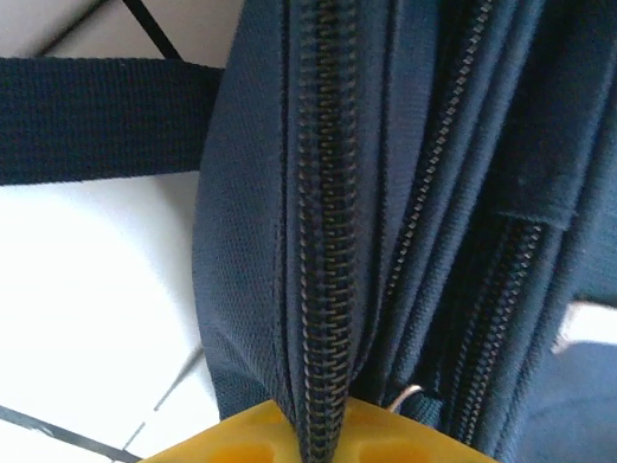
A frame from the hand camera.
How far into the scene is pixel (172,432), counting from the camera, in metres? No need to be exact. 0.17
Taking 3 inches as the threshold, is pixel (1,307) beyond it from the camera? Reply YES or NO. YES
